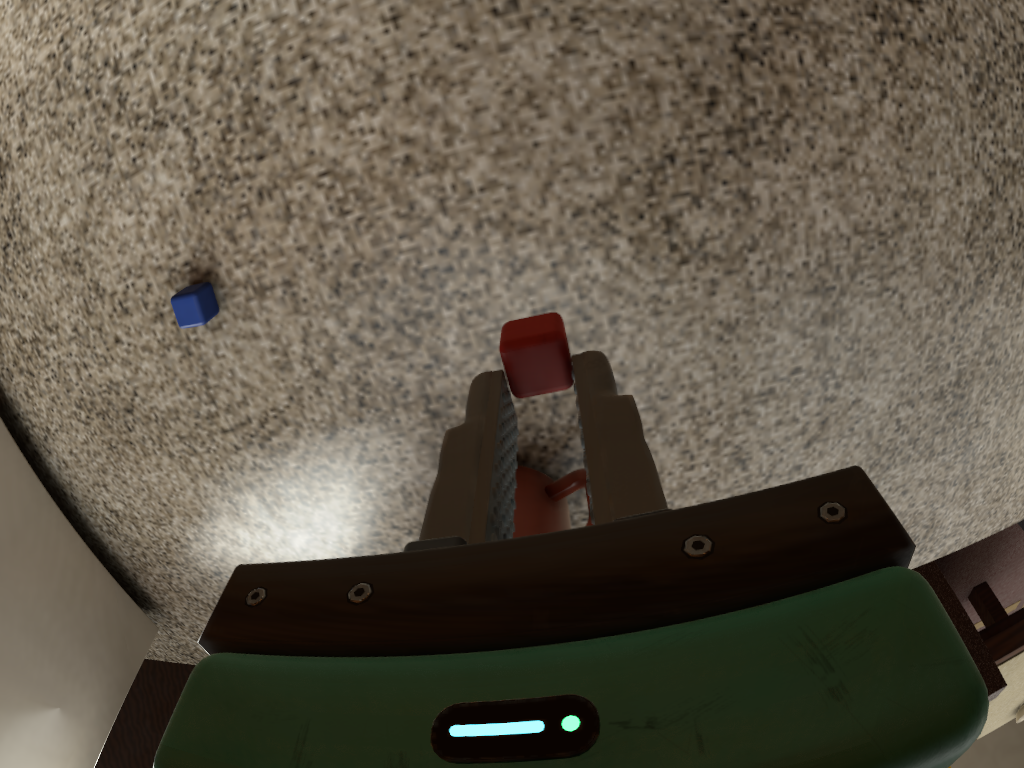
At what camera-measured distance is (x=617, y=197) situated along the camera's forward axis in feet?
0.78

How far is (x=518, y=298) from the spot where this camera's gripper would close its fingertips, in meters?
0.11

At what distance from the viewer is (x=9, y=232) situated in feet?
0.77

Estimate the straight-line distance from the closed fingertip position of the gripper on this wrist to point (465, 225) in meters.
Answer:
0.12

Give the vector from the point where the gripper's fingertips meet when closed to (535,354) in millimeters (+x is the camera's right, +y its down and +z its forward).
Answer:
(-3, -10, -10)

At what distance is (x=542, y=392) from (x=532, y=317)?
24 millimetres

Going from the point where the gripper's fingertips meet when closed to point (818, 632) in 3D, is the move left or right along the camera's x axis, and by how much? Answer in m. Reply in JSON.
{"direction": "right", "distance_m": 0.025}

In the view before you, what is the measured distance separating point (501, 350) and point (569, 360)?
20 millimetres

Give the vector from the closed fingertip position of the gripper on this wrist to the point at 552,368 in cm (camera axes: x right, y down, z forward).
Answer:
(0.2, -0.6, -0.8)

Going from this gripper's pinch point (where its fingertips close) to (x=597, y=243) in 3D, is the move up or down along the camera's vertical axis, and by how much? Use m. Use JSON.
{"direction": "up", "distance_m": 0.070}

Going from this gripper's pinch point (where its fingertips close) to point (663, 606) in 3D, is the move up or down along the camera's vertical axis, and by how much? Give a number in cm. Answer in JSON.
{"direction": "down", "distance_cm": 2.6}

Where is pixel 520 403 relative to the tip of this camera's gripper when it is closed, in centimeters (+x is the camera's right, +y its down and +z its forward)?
(-0.5, 0.9, 12.9)

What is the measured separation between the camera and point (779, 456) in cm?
31.0

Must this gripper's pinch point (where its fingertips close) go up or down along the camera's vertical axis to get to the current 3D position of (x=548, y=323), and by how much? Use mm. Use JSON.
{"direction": "up", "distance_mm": 20}

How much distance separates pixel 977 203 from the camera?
0.22 metres

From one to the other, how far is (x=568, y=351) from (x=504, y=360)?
0.063ft

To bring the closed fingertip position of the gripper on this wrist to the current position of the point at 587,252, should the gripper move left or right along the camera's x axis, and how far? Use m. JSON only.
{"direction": "right", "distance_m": 0.027}

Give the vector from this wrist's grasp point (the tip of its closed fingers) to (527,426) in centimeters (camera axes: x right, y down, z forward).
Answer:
(-0.1, 2.3, 13.7)

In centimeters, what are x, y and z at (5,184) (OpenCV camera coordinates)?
(-33.8, -13.3, 21.9)

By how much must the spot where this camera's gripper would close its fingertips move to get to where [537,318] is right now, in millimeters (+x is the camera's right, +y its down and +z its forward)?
(-2, -22, 0)
